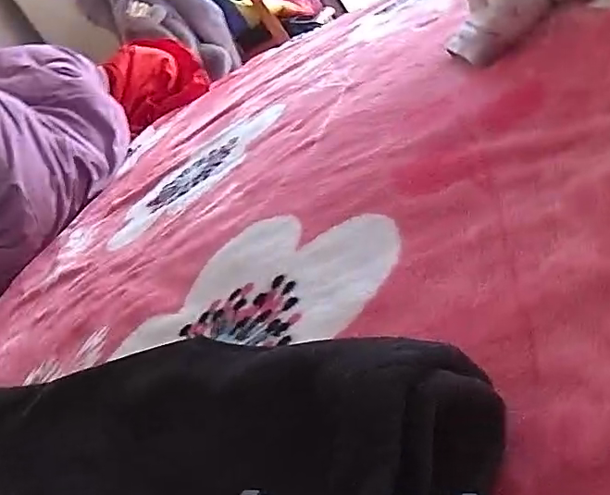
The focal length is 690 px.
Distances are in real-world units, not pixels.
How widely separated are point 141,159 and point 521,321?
915 millimetres

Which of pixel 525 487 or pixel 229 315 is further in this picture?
pixel 229 315

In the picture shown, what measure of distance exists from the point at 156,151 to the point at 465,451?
35.40 inches

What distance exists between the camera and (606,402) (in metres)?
0.179

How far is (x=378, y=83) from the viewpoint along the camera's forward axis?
58.3 centimetres

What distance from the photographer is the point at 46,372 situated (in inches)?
19.52

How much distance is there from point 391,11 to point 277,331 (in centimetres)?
67.0

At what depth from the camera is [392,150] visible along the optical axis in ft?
1.365

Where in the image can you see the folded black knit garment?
(221, 433)

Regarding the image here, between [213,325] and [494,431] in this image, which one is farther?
[213,325]

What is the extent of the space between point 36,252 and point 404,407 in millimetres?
842

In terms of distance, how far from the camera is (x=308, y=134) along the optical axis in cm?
55.2

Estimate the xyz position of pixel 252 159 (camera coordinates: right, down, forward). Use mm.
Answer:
(-49, -81, 629)

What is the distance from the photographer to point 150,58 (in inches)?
50.92

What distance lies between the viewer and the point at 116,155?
107.8 centimetres

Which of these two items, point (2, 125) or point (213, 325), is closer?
point (213, 325)

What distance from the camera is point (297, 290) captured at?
0.353 m

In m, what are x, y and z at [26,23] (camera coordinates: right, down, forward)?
(-0.960, -0.793, 2.167)
